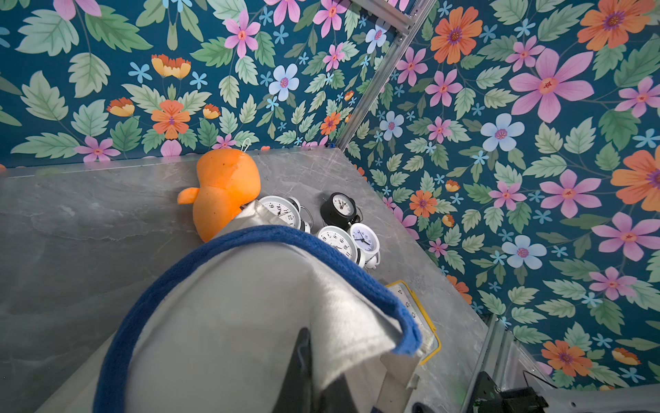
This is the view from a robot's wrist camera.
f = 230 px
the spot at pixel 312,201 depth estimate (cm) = 63.4
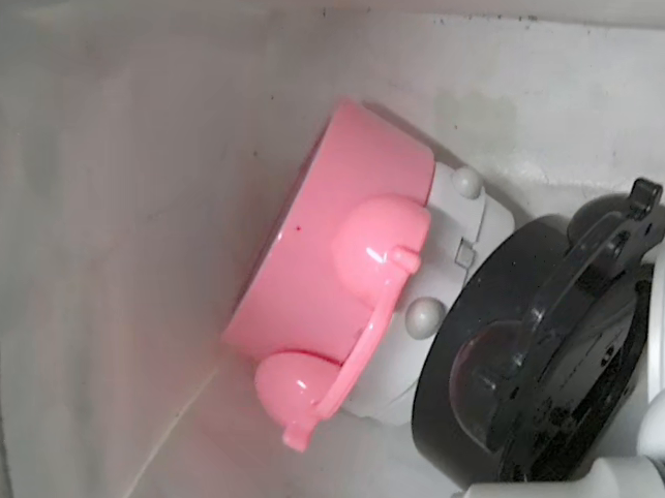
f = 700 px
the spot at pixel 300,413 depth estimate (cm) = 25.3
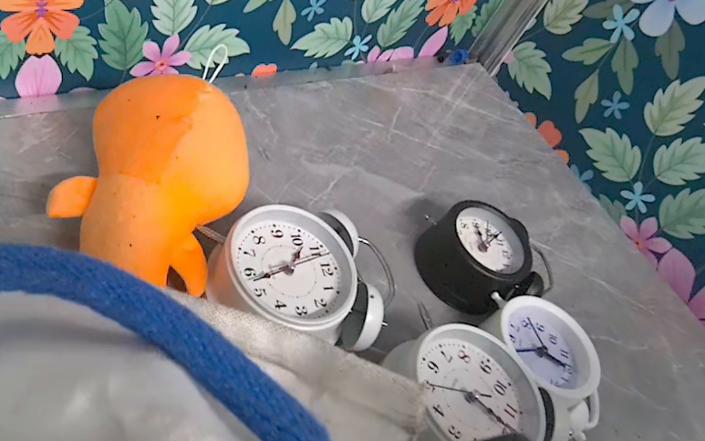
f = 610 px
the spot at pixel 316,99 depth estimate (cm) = 67.1
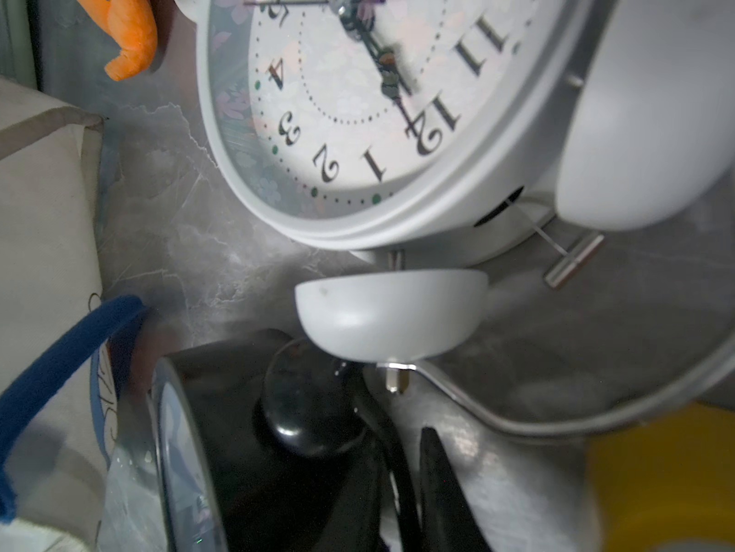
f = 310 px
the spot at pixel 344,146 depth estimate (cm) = 8.3
